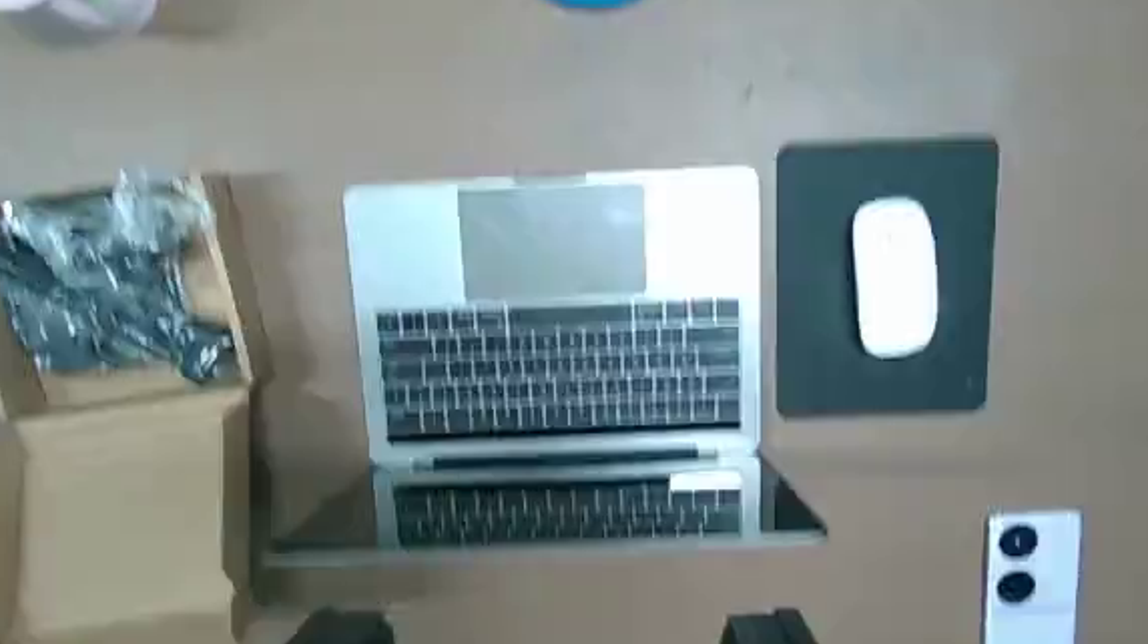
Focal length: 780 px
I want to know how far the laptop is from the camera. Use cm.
59.3 centimetres
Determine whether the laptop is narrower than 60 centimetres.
yep
